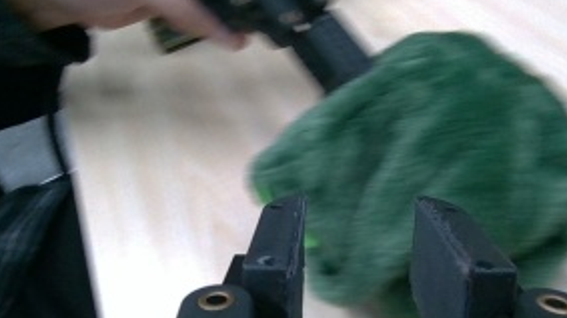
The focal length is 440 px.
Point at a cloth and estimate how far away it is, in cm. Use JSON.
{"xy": [451, 129], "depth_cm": 15.4}
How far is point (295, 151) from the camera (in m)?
0.168
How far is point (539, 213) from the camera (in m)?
0.151
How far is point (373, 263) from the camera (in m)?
0.153
